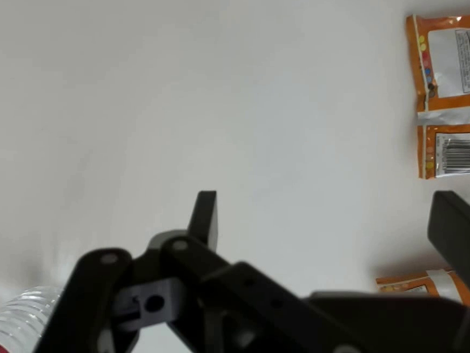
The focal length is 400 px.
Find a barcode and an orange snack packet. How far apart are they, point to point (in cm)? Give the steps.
Barcode: at (456, 145), depth ≈ 31.1 cm
Orange snack packet: at (439, 283), depth ≈ 31.6 cm
Difference across the image ≈ 11.0 cm
Depth difference = 31.6 − 31.1 = 0.5 cm
Straight-line distance = √(difference across the image² + depth difference²) = √(11.0² + 0.5²) = 11.0 cm
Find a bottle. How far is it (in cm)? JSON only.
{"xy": [7, 332], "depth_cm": 25.2}
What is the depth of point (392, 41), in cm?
33.3
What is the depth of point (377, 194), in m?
0.34
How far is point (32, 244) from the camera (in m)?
0.34
